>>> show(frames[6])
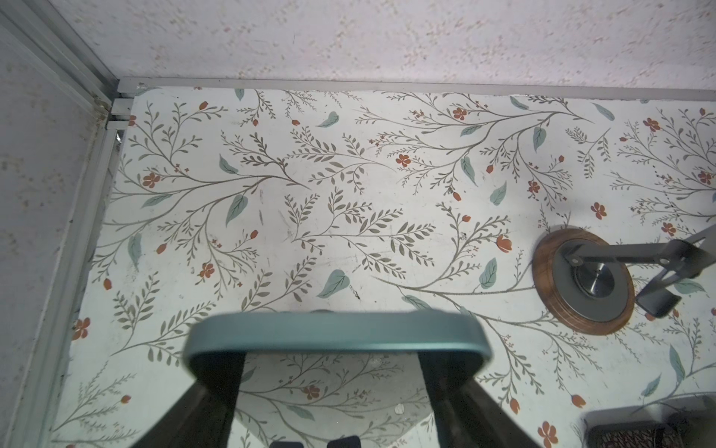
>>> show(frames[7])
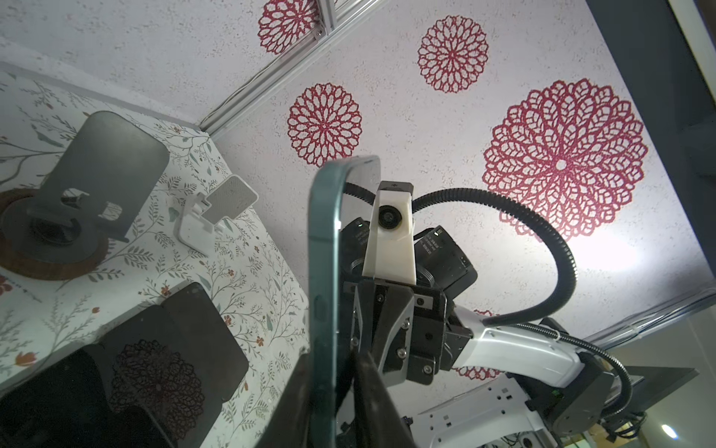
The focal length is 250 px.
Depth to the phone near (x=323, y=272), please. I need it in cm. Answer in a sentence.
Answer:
The distance between the lens and the phone near (x=323, y=272) is 7 cm.
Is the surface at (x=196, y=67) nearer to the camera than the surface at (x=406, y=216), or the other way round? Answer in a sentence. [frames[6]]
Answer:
Measured from the camera, the closer of the surface at (x=406, y=216) and the surface at (x=196, y=67) is the surface at (x=406, y=216).
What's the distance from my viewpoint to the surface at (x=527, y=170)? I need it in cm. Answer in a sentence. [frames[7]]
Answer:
The range from the camera to the surface at (x=527, y=170) is 65 cm.
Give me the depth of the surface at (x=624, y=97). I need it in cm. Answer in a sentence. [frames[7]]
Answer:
The camera's distance to the surface at (x=624, y=97) comes out to 61 cm.
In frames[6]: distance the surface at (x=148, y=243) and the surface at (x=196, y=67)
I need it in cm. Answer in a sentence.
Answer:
As the crow flies, the surface at (x=148, y=243) to the surface at (x=196, y=67) is 20 cm.
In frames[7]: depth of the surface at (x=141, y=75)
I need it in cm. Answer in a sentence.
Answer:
Seen from the camera, the surface at (x=141, y=75) lies at a depth of 46 cm.
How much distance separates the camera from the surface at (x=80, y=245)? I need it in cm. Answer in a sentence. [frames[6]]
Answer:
The camera is separated from the surface at (x=80, y=245) by 24 cm.
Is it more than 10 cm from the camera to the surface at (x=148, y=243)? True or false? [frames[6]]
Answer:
true
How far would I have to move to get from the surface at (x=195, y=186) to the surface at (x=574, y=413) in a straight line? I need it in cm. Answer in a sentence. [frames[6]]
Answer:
Measured in 3D, the distance from the surface at (x=195, y=186) to the surface at (x=574, y=413) is 39 cm.
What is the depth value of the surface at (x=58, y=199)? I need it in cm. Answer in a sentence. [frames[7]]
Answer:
The camera is separated from the surface at (x=58, y=199) by 21 cm.
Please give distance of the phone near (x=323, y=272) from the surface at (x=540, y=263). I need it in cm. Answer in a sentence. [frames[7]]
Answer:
The 3D distance between the phone near (x=323, y=272) and the surface at (x=540, y=263) comes to 85 cm.
